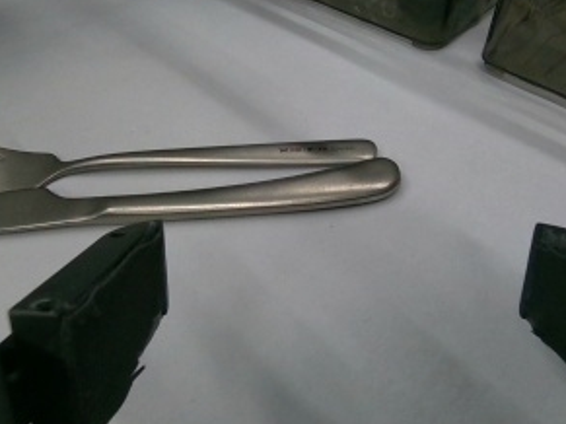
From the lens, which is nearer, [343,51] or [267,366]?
[267,366]

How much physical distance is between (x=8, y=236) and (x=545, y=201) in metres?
0.19

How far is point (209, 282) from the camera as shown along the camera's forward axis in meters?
0.14

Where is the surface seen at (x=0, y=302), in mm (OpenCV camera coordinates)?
(-92, 30, 142)

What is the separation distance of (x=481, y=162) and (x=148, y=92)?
6.06 inches

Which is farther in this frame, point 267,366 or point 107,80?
point 107,80

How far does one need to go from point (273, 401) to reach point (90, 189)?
11.0cm

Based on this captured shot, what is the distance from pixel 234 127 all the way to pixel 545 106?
0.436ft

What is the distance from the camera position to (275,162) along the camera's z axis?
6.54 inches

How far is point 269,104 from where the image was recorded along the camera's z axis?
0.19m

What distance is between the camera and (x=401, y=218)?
0.14 meters

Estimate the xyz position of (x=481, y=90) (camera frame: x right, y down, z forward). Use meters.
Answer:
(0.088, -0.054, 0.182)

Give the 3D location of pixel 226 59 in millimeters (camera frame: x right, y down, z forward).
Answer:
(-29, -78, 217)

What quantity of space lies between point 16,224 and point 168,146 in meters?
0.06

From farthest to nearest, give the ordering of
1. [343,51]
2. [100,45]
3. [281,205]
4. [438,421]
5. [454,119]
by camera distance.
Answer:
[100,45] > [343,51] > [454,119] > [281,205] > [438,421]

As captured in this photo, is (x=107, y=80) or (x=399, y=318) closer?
(x=399, y=318)

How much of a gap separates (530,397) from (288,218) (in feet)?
0.29

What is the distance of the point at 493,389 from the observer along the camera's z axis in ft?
0.36

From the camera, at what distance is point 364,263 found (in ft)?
0.45

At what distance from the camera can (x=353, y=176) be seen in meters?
0.15

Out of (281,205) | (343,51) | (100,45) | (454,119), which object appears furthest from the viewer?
(100,45)

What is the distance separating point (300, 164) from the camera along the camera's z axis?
0.17 metres

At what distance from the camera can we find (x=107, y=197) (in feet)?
0.53
